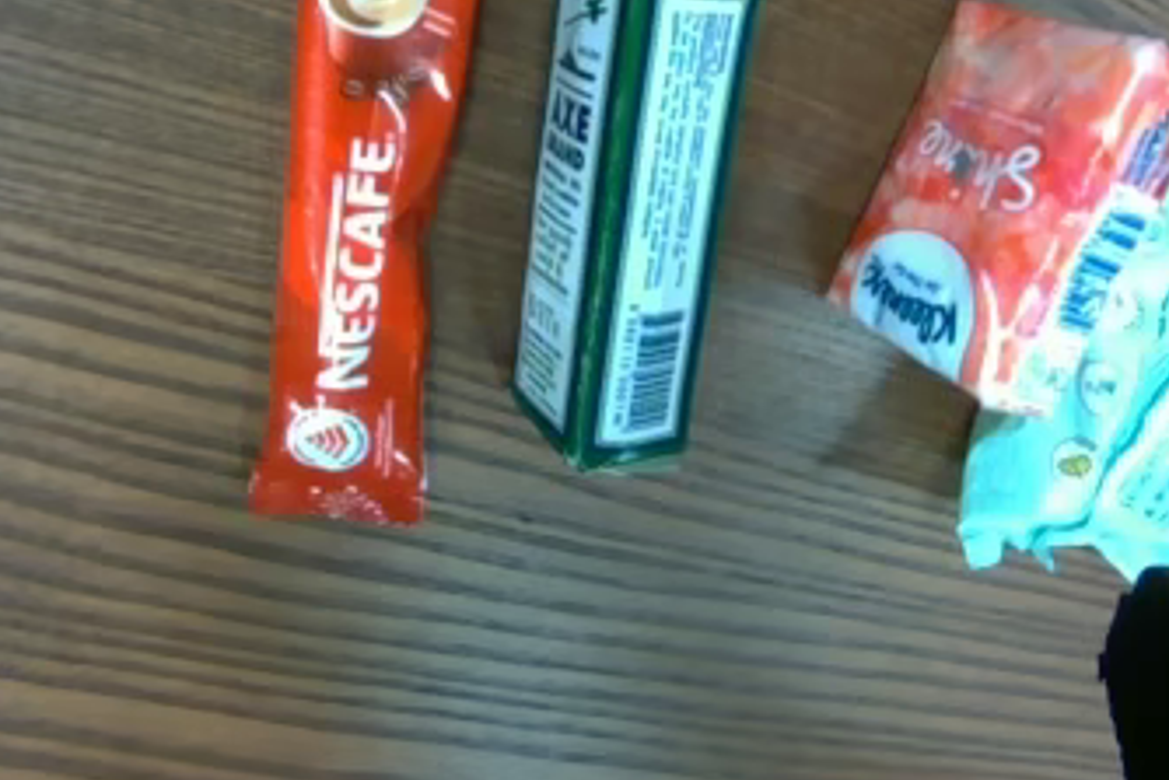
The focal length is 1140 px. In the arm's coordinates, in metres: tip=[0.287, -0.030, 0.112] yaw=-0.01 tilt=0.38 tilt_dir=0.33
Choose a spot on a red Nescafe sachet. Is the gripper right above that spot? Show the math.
Red Nescafe sachet: pixel (383, 124)
Going straight down, the gripper lands at: (313, 218)
Error right in the image ~ 0.013 m
Error up in the image ~ 0.016 m
Image right, in the arm's axes = (cos(yaw), sin(yaw)) = (cos(-0.01), sin(-0.01)) = (1.000, -0.010)
Image up, in the arm's axes = (-sin(yaw), cos(yaw)) = (0.010, 1.000)
Move = error right * image right + error up * image up = 0.013 * (1.000, -0.010) + 0.016 * (0.010, 1.000) = (0.013, 0.016) m
New position = tip + move = (0.287, -0.030) + (0.013, 0.016) = (0.300, -0.014) m
Length of the move = sqrt(0.013**2 + 0.016**2) = 0.021 m
Lined up (within 0.02 m)? 0.021 >= 0.02, so no
